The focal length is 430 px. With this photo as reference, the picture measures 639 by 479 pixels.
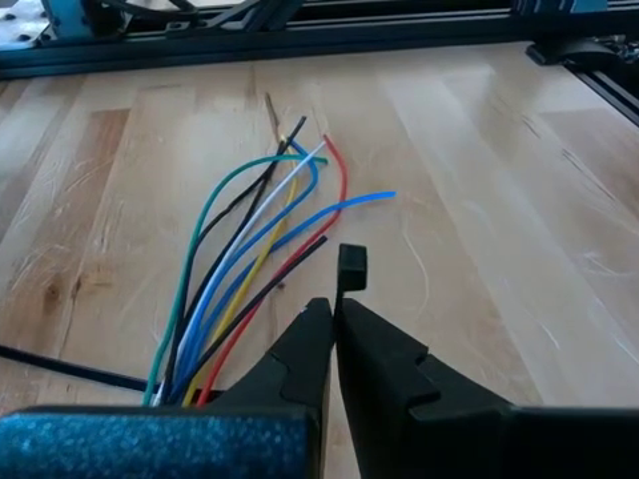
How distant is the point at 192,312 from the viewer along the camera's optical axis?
0.176 meters

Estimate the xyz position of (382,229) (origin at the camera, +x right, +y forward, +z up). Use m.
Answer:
(0.030, 0.212, 0.005)

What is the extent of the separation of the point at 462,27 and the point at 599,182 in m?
0.185

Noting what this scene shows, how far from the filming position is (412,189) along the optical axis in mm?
234

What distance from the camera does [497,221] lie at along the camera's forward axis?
21.6 cm

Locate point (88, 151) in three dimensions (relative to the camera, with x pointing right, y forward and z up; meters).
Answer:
(-0.143, 0.257, 0.055)

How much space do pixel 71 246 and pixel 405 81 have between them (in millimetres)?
249

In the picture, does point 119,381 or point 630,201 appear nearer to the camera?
point 119,381

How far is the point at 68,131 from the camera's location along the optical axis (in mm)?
272

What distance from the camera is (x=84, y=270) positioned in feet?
0.622

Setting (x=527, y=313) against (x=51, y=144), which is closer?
(x=527, y=313)

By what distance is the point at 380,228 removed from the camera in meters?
0.212

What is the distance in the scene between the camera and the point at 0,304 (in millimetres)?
176

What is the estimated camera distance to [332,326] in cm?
8.8

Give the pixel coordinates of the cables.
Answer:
(244, 272)

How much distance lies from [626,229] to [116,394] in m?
0.236

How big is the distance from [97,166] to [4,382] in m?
0.136

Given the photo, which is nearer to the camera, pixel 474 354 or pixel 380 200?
pixel 474 354
